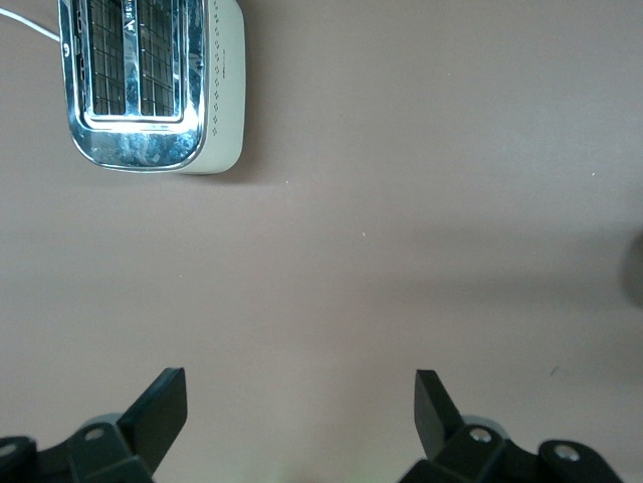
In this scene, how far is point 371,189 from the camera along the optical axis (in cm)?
57.8

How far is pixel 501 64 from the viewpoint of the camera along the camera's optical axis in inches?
21.28

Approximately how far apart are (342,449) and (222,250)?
385 mm

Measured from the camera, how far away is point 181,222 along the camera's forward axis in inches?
23.74

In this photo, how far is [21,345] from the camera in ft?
2.13

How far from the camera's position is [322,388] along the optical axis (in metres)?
0.63

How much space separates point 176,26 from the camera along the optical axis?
0.41 meters

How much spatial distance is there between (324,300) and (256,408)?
0.22 m

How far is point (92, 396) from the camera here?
0.66m

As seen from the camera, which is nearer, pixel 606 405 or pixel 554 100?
pixel 554 100

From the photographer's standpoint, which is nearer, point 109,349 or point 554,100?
point 554,100

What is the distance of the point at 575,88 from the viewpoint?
540 mm

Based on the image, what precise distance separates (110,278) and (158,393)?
57.3cm

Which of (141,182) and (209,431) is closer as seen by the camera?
(141,182)

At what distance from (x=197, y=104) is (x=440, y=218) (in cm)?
36.6

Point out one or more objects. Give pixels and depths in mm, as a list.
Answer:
- toaster [152, 87]: 442 mm

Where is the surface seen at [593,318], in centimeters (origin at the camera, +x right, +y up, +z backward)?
(41.1, -11.1, -59.0)

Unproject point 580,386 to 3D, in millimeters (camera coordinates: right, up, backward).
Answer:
(404, -222, -609)
